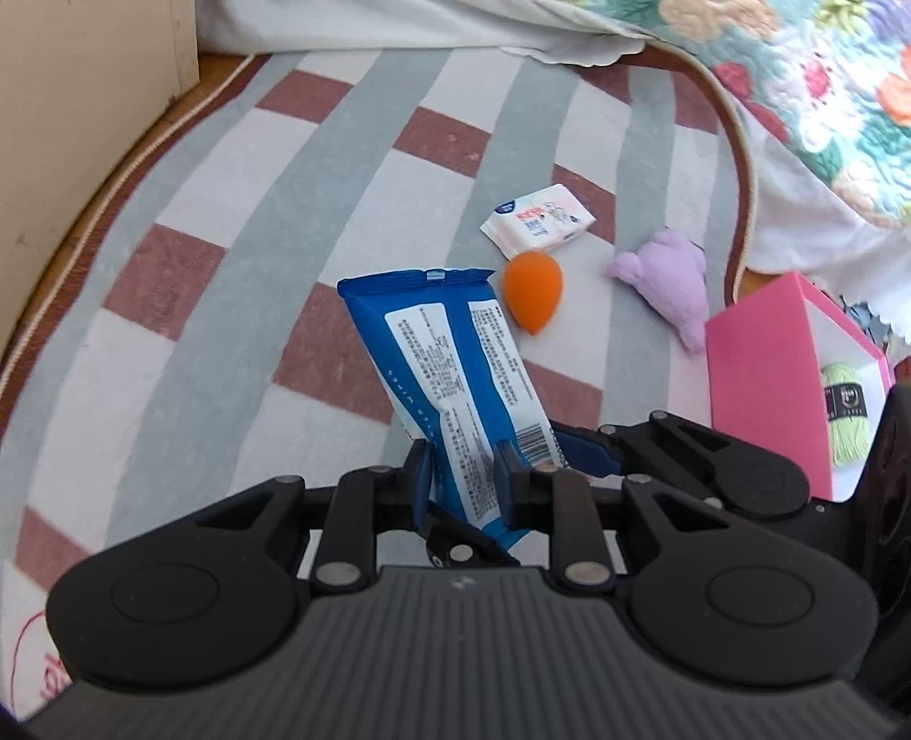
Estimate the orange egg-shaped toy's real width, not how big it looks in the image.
4 cm.
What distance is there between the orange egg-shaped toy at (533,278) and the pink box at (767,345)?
20 cm.
